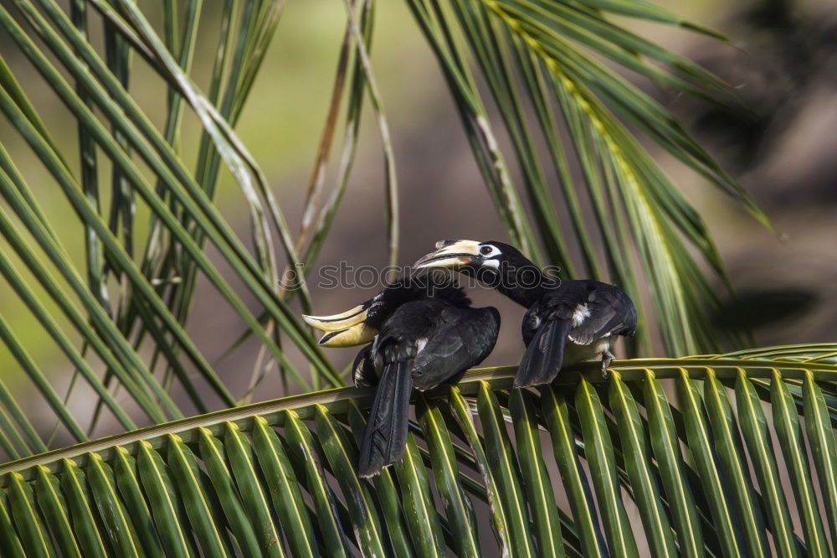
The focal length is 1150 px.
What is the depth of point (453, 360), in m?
1.729
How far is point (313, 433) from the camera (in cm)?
166.8
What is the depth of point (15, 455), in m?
1.660
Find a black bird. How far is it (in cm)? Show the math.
Pixel: (547, 306)
Edge pixels: (437, 242), (613, 356)
Span in the image = sqrt((613 - 437)^2 + (356 - 242)^2) = 210 px
Real span ≈ 34.0 cm
Depth = focal length * real span / span in the image = 1150 * 34.0 / 210 = 186.2 cm
